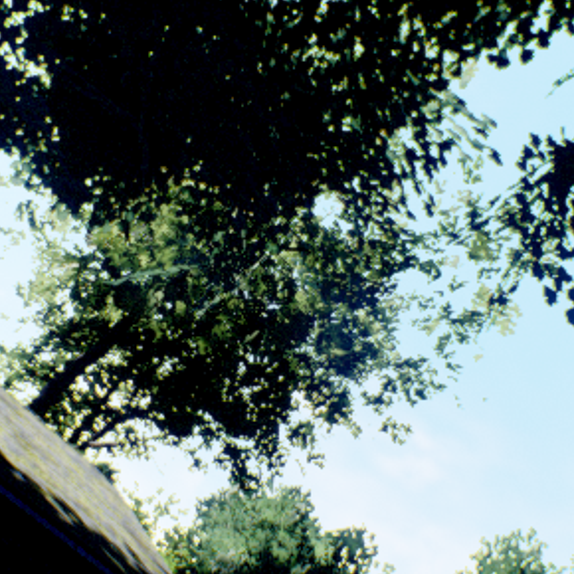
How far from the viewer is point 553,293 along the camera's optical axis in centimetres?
807

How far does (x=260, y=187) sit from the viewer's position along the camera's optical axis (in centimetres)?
1214

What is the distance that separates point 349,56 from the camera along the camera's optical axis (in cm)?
1287

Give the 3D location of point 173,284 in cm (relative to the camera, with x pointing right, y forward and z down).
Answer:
(-429, 2313, -12)

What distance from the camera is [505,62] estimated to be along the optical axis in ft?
44.1

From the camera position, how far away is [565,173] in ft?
26.2

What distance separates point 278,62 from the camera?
12.5 metres

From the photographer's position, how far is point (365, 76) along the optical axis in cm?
1261

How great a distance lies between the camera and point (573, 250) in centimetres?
1139

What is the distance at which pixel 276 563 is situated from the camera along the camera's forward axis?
7594cm

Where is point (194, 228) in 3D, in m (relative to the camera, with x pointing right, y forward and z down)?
(-2.32, 15.46, -1.44)
